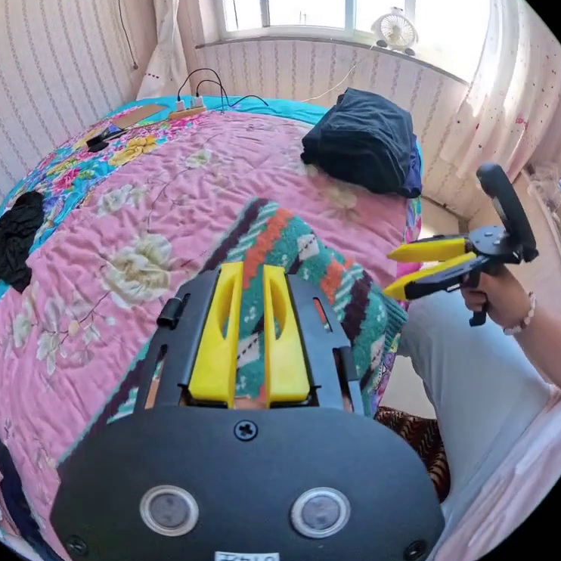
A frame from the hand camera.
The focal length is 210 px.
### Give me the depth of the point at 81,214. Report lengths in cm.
41.6 centimeters.

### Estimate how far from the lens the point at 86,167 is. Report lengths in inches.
21.8 inches.

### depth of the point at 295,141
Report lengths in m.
0.588 meters.

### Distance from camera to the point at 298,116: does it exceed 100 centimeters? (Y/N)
N.

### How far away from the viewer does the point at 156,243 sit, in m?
0.381 meters.

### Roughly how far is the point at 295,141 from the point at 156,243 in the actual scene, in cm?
52.3 centimeters.

